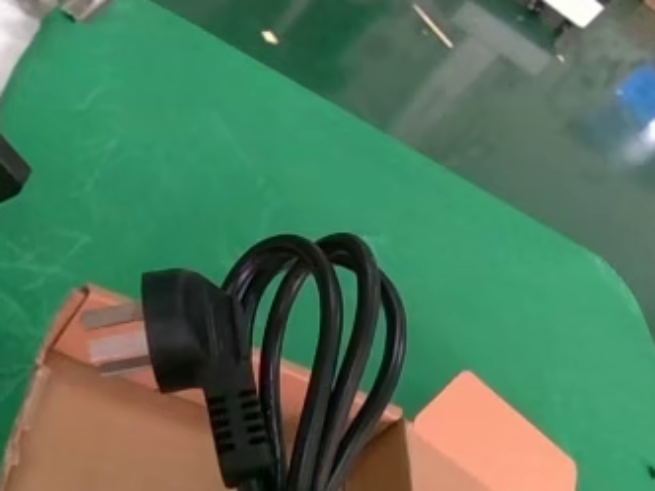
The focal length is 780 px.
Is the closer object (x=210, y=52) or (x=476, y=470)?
(x=476, y=470)

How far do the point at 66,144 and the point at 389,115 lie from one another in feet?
8.179

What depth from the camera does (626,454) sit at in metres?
0.599

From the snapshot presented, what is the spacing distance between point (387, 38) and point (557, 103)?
1.052m

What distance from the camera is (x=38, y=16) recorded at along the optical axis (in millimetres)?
558

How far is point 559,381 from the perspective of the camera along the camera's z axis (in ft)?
2.003

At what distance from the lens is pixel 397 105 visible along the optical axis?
297.9 centimetres

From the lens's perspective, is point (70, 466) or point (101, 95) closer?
point (70, 466)

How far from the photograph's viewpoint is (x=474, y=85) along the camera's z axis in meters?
3.528

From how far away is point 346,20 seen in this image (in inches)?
128.43

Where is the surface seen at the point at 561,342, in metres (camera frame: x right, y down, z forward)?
(0.191, 0.080, 0.653)

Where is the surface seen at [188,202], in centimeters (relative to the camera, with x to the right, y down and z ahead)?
(-9.1, -2.8, 49.7)

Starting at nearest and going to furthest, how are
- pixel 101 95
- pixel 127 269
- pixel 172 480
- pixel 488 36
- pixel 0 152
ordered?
1. pixel 0 152
2. pixel 172 480
3. pixel 127 269
4. pixel 101 95
5. pixel 488 36

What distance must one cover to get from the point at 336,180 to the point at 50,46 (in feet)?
0.770

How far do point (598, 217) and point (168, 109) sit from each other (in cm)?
297.4

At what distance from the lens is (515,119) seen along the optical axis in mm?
3507

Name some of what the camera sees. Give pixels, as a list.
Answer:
- plug [186,332]

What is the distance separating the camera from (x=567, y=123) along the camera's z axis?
382.7 centimetres
